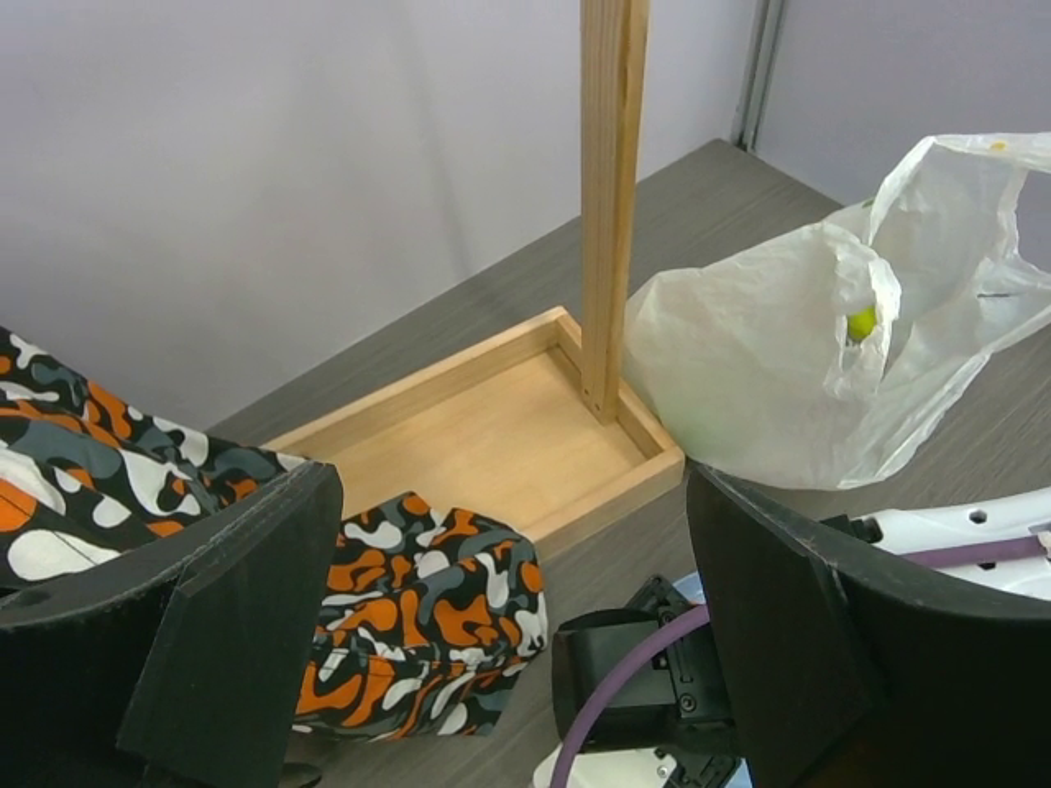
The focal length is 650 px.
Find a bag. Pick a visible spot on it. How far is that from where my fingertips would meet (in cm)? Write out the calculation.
Where the fingertips would meet: at (512, 476), depth ≈ 14.9 cm
Bag: at (743, 357), depth ≈ 51.6 cm
Ahead = object depth − fingertip depth = 51.6 − 14.9 = 36.7 cm
Right of the fingertips ≈ 17.7 cm
Down from the fingertips ≈ -5.1 cm
Distance = √(ahead² + right² + down²) = √(36.7² + 17.7² + (-5.1)²) = 41.1 cm
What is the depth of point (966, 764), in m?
0.061
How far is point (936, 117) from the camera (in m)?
0.760
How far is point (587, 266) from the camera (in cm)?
53.0
